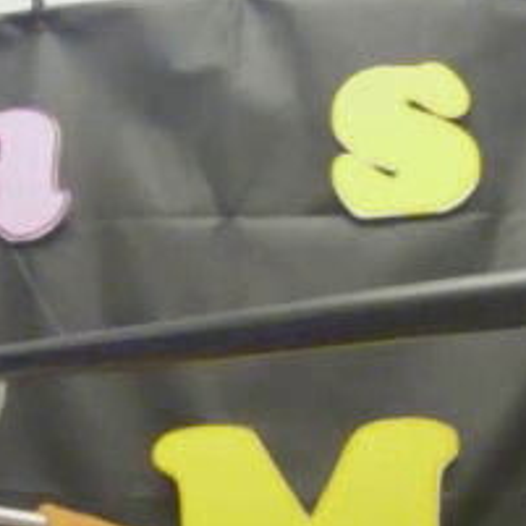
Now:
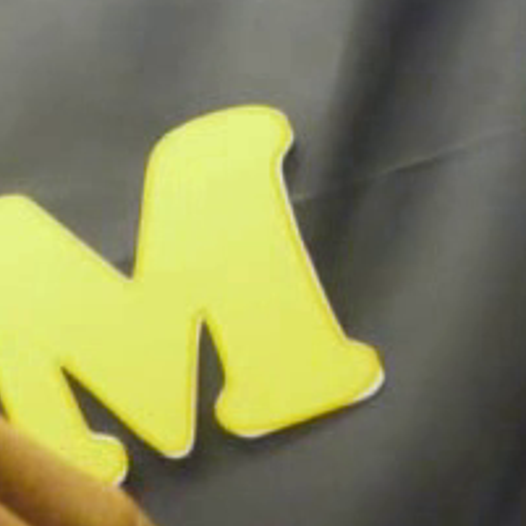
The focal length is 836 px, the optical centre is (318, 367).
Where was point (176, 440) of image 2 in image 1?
out of view
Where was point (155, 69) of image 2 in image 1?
[375, 366]
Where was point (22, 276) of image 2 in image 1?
[231, 487]
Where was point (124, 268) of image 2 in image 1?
[307, 507]
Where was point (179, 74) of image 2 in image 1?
[391, 376]
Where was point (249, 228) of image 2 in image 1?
[405, 508]
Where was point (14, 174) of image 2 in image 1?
[249, 410]
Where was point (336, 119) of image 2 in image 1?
[493, 445]
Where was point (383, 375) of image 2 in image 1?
out of view
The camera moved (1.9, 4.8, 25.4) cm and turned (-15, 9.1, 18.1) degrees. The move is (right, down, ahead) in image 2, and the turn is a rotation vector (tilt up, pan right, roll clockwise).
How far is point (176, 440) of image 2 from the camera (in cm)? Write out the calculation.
Same point in image 1: out of view, so can't triangulate
Depth by eye: about 68.8 cm
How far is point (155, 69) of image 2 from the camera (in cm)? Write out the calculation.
Same point in image 1: (375, 366)
Lens distortion: too large to triangulate
Depth by eye: about 67.5 cm
